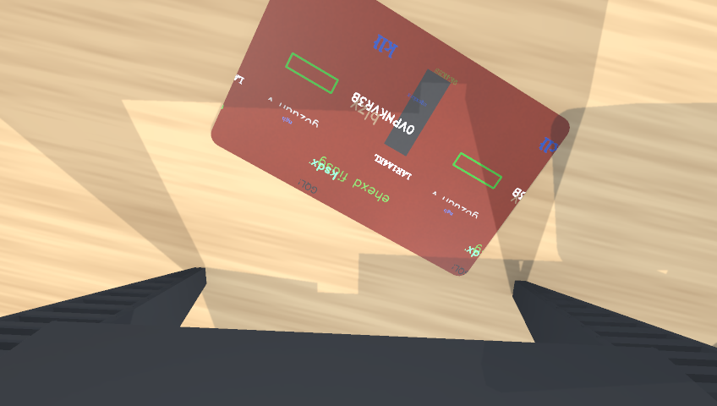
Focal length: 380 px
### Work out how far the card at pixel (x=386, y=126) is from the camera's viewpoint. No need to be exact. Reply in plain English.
Its depth is about 0.10 meters.

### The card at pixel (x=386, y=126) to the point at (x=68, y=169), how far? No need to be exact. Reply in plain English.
~0.09 meters

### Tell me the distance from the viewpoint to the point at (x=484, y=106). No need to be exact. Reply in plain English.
The point at (x=484, y=106) sits about 0.10 meters away.

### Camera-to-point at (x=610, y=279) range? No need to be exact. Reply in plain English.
Its depth is about 0.12 meters.

